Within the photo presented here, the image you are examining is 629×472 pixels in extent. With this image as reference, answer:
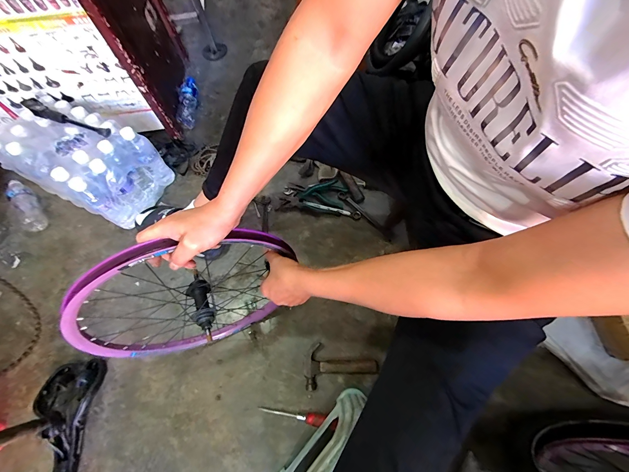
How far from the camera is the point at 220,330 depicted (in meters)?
0.71

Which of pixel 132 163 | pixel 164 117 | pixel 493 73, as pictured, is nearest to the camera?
pixel 493 73

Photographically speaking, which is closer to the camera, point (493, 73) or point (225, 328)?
point (493, 73)

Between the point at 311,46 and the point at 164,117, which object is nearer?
the point at 311,46

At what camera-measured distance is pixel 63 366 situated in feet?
2.29

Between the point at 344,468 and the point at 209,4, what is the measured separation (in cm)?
172.4

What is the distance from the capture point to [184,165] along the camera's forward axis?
95.7 cm

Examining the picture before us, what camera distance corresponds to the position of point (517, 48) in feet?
0.62

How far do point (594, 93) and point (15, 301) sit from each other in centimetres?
120.5

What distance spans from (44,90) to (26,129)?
0.476 feet

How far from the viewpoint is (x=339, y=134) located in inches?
20.87

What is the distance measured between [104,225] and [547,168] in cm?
107.5

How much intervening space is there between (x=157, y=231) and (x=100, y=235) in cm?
64.1

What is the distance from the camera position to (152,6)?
941 mm

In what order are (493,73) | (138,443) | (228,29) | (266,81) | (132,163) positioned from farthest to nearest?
(228,29) → (132,163) → (138,443) → (266,81) → (493,73)

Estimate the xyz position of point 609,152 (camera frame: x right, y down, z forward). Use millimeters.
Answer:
(167, -47, 159)

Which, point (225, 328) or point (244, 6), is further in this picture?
point (244, 6)

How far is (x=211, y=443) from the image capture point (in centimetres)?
63.7

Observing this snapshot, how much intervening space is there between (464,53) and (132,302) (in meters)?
0.87

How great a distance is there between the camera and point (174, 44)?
1084 millimetres

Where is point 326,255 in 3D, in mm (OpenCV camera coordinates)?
(36, 57, 817)

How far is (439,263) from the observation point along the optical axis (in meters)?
0.32

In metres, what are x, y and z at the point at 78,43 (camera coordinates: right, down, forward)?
(-0.600, -0.490, 0.713)
